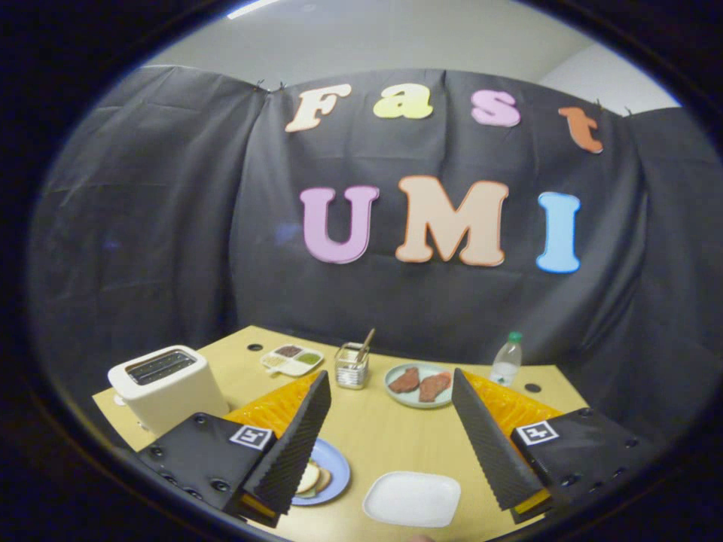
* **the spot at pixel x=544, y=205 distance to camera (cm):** 59.8
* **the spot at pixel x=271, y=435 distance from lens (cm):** 6.8
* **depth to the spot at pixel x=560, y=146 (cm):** 53.9
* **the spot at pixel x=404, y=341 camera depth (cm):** 78.8
